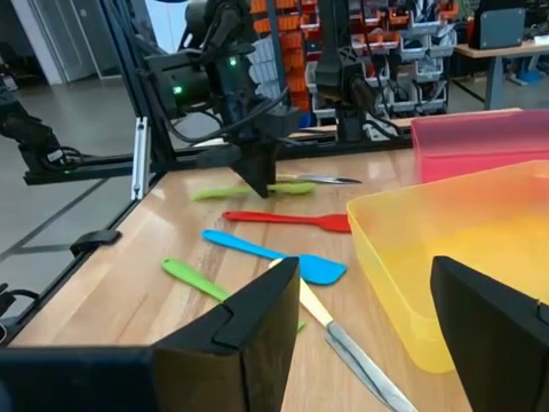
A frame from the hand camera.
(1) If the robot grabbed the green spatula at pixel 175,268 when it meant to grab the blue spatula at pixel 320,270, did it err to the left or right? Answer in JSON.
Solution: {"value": "left"}
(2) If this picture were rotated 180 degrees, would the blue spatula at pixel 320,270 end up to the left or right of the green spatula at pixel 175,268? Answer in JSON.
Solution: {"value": "left"}
